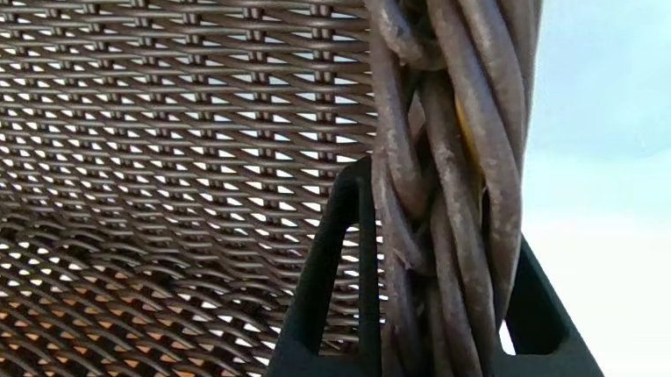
Given pixel (578, 249) and pixel (636, 13), return the one closer to the camera. pixel (636, 13)
How far is pixel (588, 127) from where the picture was taken? 22.5 centimetres
Relative to the camera, is pixel (654, 110) nearer than pixel (596, 315)? yes
How far does the camera sit from pixel (553, 252)? 25.7 centimetres
Looking at this photo, what's the depth of pixel (565, 272)? 25.8 centimetres
Distance between pixel (565, 272) and pixel (588, 127) please 7.1 centimetres
